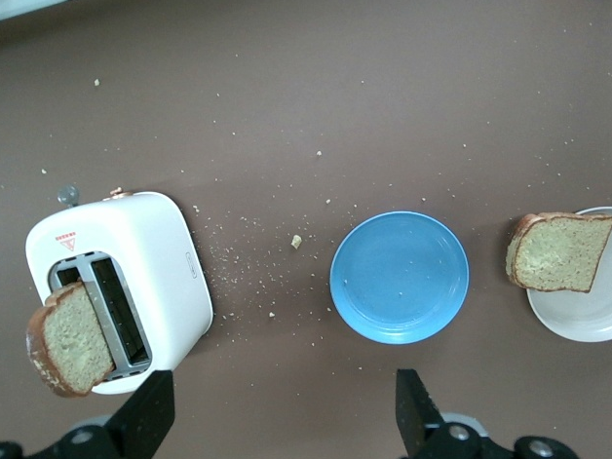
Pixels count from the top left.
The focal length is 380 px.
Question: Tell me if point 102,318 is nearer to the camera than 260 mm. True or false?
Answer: False

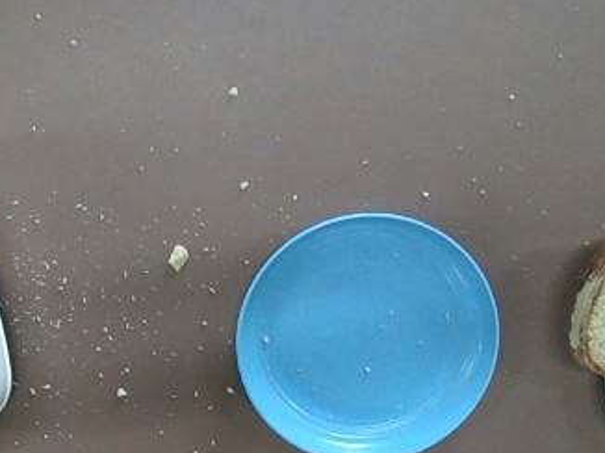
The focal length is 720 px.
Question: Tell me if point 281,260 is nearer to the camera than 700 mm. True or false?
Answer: True

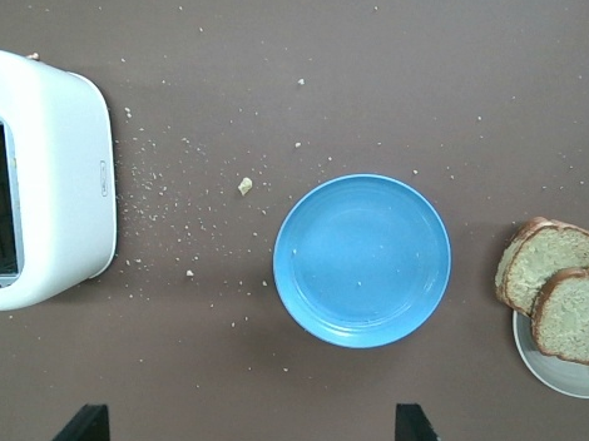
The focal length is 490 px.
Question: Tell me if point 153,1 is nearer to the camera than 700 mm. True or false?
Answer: True

